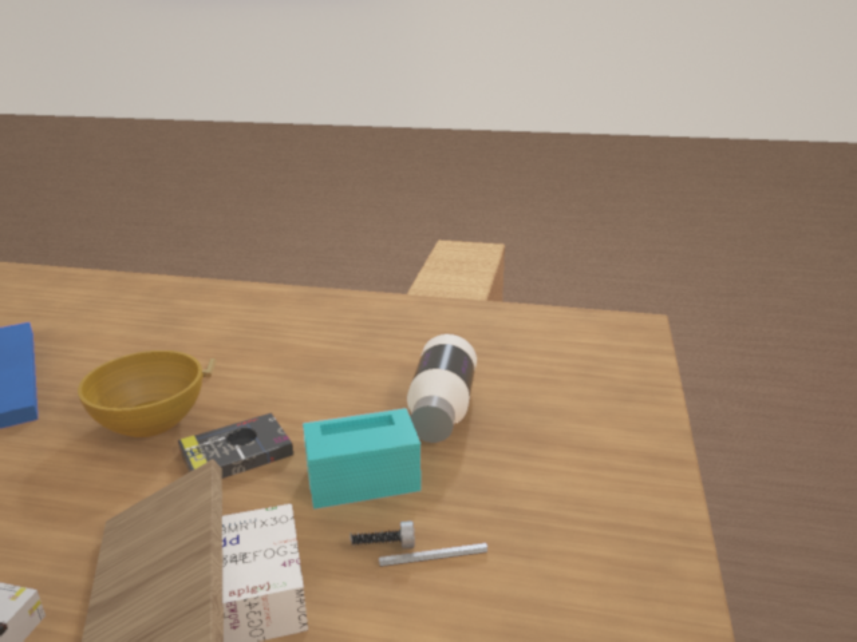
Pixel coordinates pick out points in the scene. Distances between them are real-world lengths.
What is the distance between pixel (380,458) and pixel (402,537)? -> Roughly 53 millimetres.
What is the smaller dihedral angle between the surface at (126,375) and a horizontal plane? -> Roughly 69 degrees.
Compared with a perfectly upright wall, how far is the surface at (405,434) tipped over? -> Roughly 90 degrees.
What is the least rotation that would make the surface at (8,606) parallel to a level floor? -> Roughly 1 degree.
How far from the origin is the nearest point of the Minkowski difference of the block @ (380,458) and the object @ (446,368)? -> Roughly 6 millimetres.
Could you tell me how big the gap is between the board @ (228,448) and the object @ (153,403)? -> Roughly 16 millimetres.
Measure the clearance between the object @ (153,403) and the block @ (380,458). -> Roughly 95 millimetres.
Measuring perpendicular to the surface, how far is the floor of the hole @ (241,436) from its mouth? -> Roughly 9 millimetres.
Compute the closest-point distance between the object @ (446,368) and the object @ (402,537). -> Roughly 83 millimetres.
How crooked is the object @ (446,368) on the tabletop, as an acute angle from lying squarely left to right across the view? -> Roughly 81 degrees.
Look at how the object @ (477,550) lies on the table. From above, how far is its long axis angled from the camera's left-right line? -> Roughly 10 degrees.
